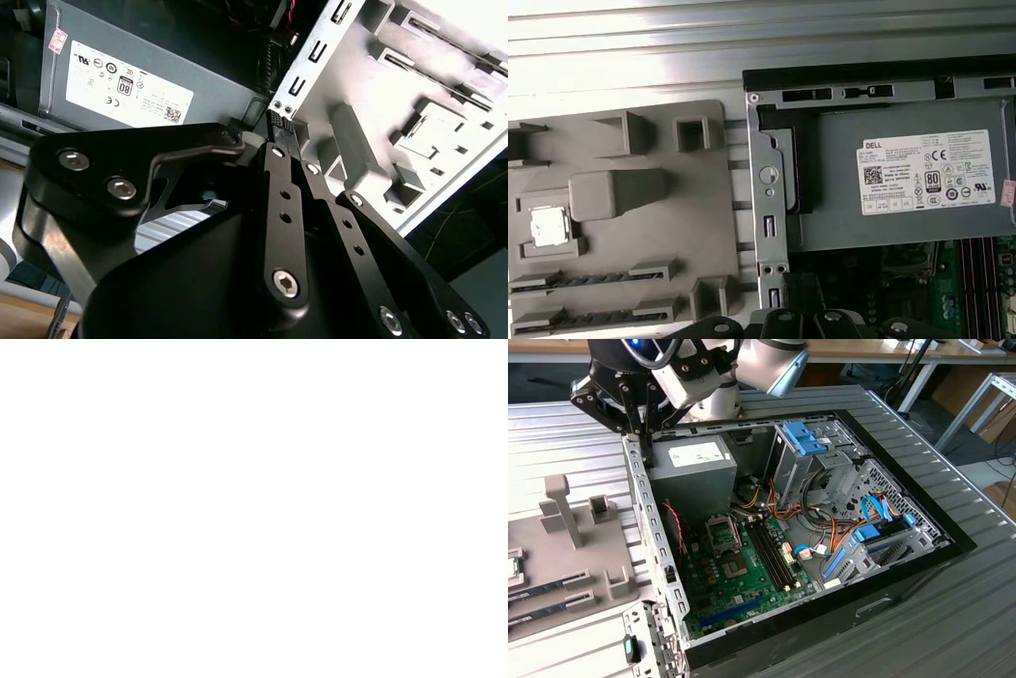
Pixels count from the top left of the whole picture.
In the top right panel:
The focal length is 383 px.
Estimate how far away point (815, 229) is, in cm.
21.4
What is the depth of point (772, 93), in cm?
20.7
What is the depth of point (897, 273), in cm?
34.7
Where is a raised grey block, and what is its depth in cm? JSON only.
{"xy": [615, 191], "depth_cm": 23.1}
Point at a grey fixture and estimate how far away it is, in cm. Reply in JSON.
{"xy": [708, 198], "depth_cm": 36.7}
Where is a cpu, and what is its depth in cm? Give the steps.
Position in the image: (547, 224)
Endpoints: (548, 207), (551, 245)
Span in the image = √((551 − 548)² + (245 − 207)²) = 38 px
Physical span ≈ 3.6 cm
Depth = focal length × physical span ÷ span in the image = 383 × 3.6 ÷ 38 = 36.3 cm
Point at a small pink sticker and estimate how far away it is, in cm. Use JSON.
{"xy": [1007, 189], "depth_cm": 21.7}
